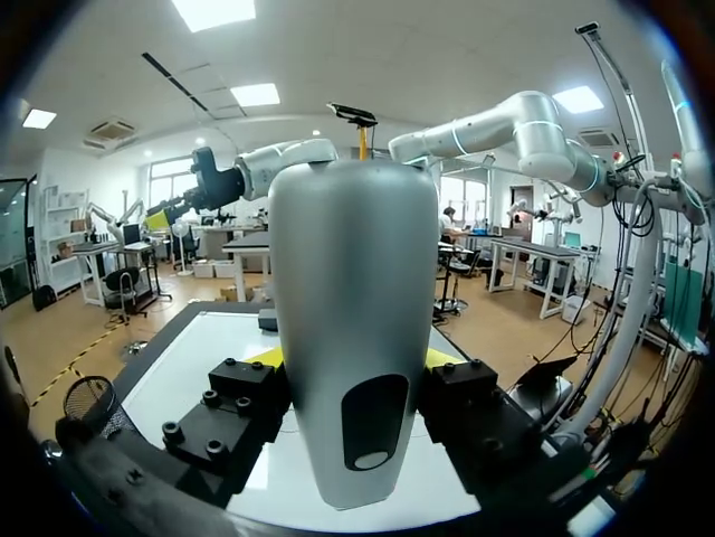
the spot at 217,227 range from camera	348.6 cm.
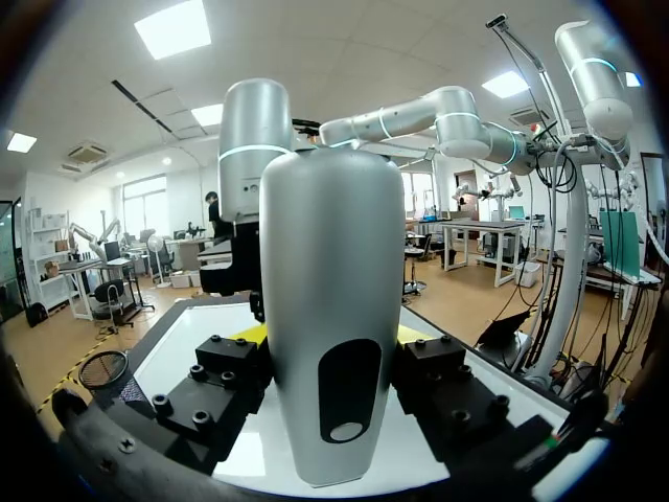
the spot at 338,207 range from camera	6.8 cm.
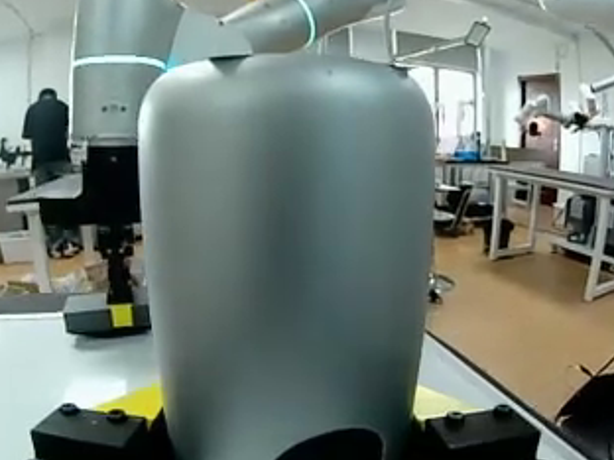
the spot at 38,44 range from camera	398.7 cm.
